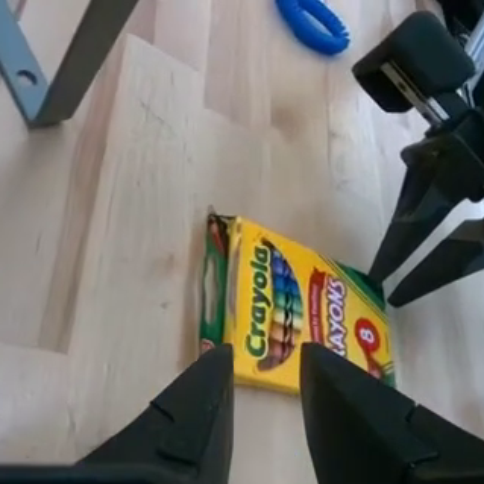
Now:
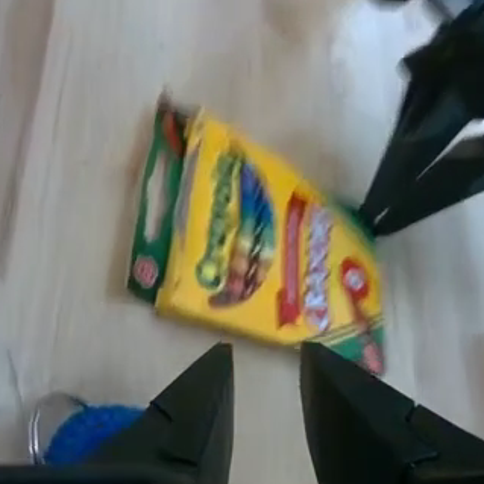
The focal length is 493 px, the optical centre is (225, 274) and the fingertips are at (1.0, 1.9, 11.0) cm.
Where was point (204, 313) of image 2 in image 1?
[254, 376]
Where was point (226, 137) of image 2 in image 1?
[258, 235]
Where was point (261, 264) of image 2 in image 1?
[294, 331]
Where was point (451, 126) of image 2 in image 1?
[440, 209]
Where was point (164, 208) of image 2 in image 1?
[217, 297]
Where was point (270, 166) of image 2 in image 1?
[292, 251]
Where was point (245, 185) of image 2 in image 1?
[275, 270]
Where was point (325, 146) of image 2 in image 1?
[332, 228]
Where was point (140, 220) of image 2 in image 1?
[202, 310]
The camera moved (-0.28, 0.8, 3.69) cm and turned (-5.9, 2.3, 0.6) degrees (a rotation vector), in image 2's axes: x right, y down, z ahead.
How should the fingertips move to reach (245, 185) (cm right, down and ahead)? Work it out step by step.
Match in image 1: (275, 270)
Lens distortion: small
With the camera's turn undone = (275, 270) rotated by (5.9, -2.3, -0.6) degrees = (255, 219)
Disparity in y = 219 − 185 = 34 px
Pixels from centre = 219 − 274 = -55 px
Depth = (focal length × move down − pixels from centre × move ahead) / disparity = (493 × 0.8 − (-55) × 3.69) / 34 = (394.4 − (-202.95)) / 34 = 597.35 / 34 = 17.6 cm
Right of the camera = (x − centre x) × depth / focal length = (245 − 225) × 17.6 / 493 = 0.7 cm
Down from the camera = (y − centre y) × depth / focal length = (185 − 274) × 17.6 / 493 = -3.2 cm
Offset = (right, down, depth) − fingertips = (0.7, -3.2, 17.6) − (1.0, 1.9, 11.0) = (-0.3, -5.1, 6.6) cm
Would the fingertips close on that exact spot? no
